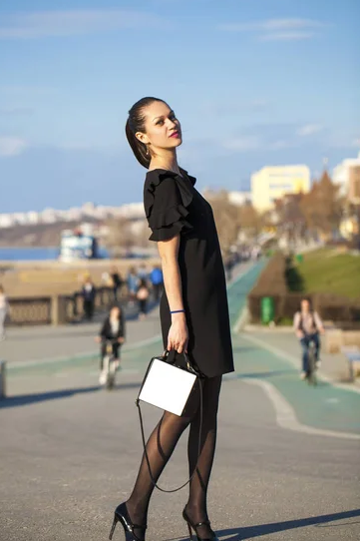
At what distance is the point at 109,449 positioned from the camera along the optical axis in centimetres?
949

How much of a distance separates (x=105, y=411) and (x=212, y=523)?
8497 mm

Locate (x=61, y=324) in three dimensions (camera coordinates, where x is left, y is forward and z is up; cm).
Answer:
(376, 3665, -172)

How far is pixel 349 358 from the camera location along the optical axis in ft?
63.8

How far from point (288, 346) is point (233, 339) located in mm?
3554

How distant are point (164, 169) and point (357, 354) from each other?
15.2 meters

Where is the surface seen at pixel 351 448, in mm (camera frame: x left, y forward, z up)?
(-1410, 9543, -1464)

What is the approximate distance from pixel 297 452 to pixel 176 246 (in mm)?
4643

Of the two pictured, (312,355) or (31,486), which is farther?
(312,355)

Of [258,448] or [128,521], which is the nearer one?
[128,521]

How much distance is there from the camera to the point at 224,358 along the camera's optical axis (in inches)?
195

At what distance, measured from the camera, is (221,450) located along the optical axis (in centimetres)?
945

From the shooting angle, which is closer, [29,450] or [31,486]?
[31,486]

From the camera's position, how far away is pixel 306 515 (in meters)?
5.81

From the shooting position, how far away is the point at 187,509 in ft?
16.6

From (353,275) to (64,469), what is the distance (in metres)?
45.9

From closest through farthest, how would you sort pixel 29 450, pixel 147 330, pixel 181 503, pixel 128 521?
pixel 128 521, pixel 181 503, pixel 29 450, pixel 147 330

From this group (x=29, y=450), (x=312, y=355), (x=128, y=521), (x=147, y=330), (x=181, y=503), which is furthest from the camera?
(x=147, y=330)

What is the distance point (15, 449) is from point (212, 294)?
182 inches

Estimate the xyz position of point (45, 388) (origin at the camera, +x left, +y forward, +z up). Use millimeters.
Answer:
(2165, 18628, -1900)

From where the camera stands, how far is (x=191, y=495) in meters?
5.06

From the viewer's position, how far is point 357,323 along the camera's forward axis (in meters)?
27.2

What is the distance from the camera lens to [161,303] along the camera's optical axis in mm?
4989
